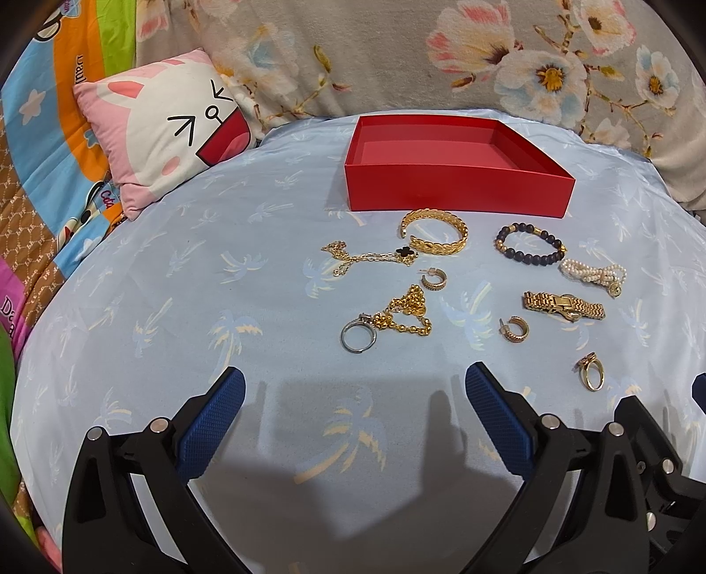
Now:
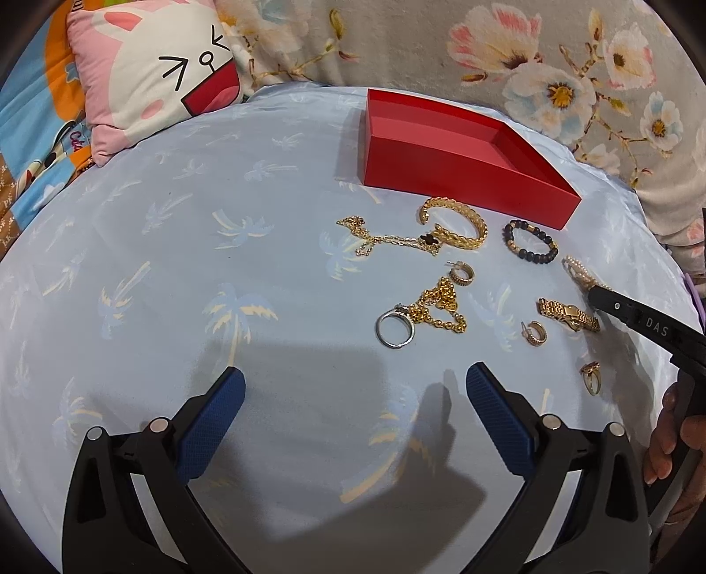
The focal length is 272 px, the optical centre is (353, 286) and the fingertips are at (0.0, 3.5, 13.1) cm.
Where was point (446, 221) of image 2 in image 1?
[427, 231]
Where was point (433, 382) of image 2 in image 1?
[389, 381]
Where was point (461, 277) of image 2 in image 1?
[432, 282]
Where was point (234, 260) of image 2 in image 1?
[234, 291]
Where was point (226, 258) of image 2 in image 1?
[228, 290]
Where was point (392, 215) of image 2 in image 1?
[373, 234]
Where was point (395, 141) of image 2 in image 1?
[369, 166]
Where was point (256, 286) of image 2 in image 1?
[248, 310]
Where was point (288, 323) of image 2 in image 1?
[269, 337]
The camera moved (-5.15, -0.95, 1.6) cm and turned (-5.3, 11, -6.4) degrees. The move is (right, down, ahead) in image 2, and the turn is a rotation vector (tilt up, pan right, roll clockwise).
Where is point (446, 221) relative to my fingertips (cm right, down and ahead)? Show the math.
In image 1: (427, 231)
Lens distortion: small
With the camera's turn undone = (427, 231) rotated by (5.3, -11, 6.4) degrees = (381, 212)
Parallax in x = 381 - 446 = -65 px
Pixels from centre = 381 - 353 = 28 px
Depth = (focal length * move right - pixels from centre * move ahead) / parallax = (272 * (-5.15) - 28 * 1.6) / (-65) = (-1400.8 - 44.8) / (-65) = -1445.6 / (-65) = 22.2 cm
Right of the camera: about 8.1 cm
Down from the camera: about -5.7 cm
Offset = (right, down, depth) - fingertips = (8.1, -5.7, 22.2) - (0.0, 3.5, 13.1) = (8.1, -9.2, 9.1) cm
Between the fingers? no
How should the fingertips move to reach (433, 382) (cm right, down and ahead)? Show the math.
In image 1: (389, 381)
Lens distortion: small
With the camera's turn undone = (389, 381) rotated by (5.3, -11, 6.4) degrees = (327, 354)
Parallax in x = 327 - 433 = -106 px
Pixels from centre = 327 - 353 = -26 px
Depth = (focal length * move right - pixels from centre * move ahead) / parallax = (272 * (-5.15) - (-26) * 1.6) / (-106) = (-1400.8 - (-41.6)) / (-106) = -1359.2 / (-106) = 12.8 cm
Right of the camera: about 4.1 cm
Down from the camera: about 4.8 cm
Offset = (right, down, depth) - fingertips = (4.1, 4.8, 12.8) - (0.0, 3.5, 13.1) = (4.1, 1.3, -0.3) cm
Between the fingers? maybe
